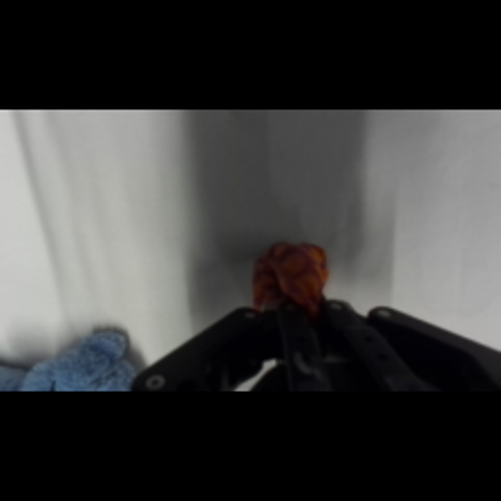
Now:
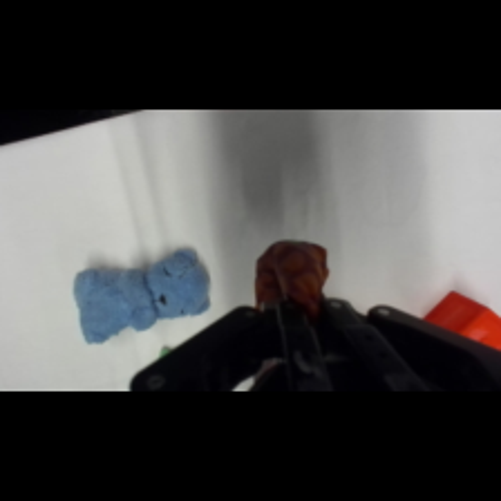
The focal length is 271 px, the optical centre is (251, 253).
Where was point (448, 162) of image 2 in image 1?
out of view
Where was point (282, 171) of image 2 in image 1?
[290, 208]
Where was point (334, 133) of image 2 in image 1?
[390, 148]
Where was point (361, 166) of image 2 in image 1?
[429, 212]
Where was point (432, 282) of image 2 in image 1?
out of view
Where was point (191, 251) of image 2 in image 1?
[115, 337]
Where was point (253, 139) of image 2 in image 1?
[241, 146]
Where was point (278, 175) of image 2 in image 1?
[282, 215]
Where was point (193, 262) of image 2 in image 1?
[114, 365]
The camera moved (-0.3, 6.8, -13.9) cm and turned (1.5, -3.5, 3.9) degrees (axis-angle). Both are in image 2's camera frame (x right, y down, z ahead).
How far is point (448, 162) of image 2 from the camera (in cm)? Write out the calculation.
Same point in image 1: out of view, so can't triangulate
Estimated depth ≈ 30.0 cm
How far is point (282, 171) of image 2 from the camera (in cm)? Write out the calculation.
Same point in image 1: (290, 208)
Lens distortion: small
Corrected for the turn = (290, 208) rotated by (-1.5, 3.5, -3.9) degrees = (304, 212)
Shift in y = 212 - 171 = 41 px
Pixels from centre = 212 - 253 = -41 px
Depth = (focal length · move down - pixels from centre · move ahead) / shift = (271 · 6.8 - (-41) · (-13.9)) / 41 = (1842.8 - 569.9) / 41 = 1272.9 / 41 = 31.0 cm
